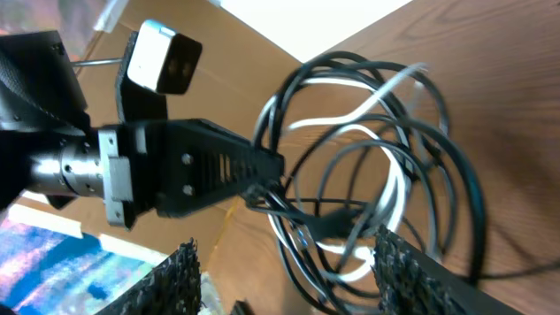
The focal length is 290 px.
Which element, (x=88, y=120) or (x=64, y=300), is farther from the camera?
(x=64, y=300)

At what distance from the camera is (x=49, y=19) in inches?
29.55

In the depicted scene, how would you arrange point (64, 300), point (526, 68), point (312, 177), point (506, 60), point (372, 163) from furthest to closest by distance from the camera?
point (64, 300) > point (312, 177) > point (372, 163) > point (506, 60) > point (526, 68)

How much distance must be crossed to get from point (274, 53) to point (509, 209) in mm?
875

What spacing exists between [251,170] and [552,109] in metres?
0.307

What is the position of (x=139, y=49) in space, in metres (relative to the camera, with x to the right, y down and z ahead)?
(-0.085, -0.066, 0.172)

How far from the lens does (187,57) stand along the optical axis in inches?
7.65

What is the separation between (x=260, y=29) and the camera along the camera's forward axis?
0.974 metres

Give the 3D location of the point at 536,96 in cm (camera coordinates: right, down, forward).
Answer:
(26.8, -6.3, 30.0)

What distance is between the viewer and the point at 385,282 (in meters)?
0.072

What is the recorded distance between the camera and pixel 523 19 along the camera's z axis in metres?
0.355

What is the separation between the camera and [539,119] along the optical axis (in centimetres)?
28.7

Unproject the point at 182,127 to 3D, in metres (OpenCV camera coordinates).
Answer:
(-0.061, -0.019, 0.179)

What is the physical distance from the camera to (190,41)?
7.37 inches

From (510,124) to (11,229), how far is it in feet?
3.540

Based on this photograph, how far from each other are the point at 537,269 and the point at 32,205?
40.41 inches

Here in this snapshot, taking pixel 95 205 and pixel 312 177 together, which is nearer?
pixel 312 177

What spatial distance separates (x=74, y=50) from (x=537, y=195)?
1.009 m

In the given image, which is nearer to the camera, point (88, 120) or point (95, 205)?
point (88, 120)

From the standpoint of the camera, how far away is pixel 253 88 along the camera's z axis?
98.3cm

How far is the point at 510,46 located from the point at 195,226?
881 millimetres

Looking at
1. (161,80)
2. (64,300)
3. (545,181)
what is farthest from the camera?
(64,300)

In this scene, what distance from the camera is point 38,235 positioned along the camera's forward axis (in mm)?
770
